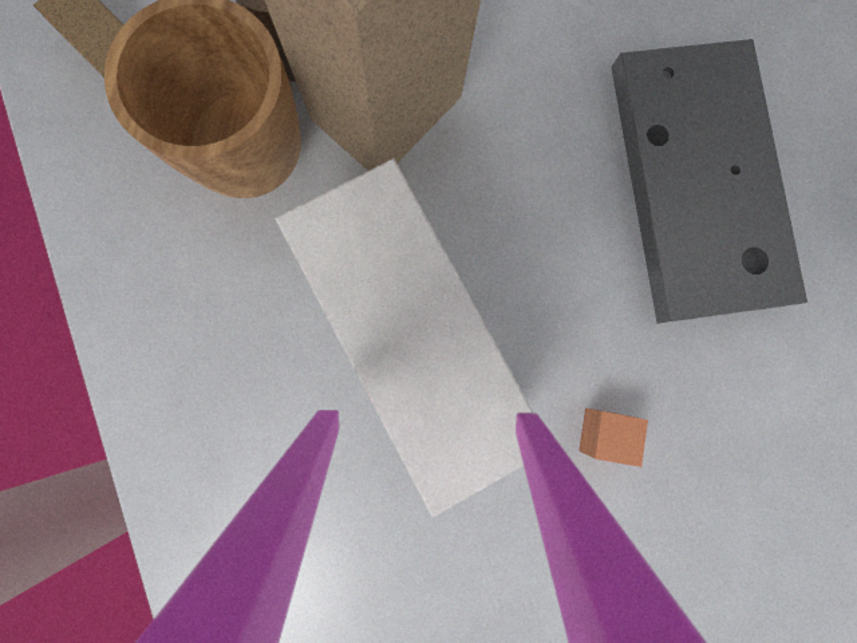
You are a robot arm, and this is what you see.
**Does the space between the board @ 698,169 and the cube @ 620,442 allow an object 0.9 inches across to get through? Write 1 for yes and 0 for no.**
1

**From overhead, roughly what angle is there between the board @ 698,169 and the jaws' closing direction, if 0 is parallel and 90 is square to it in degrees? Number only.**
81

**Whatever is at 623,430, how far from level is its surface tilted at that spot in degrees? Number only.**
0

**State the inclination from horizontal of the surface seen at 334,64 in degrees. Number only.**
90

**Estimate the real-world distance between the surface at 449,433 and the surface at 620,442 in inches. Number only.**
3.5

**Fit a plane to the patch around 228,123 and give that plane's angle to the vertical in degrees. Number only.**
90

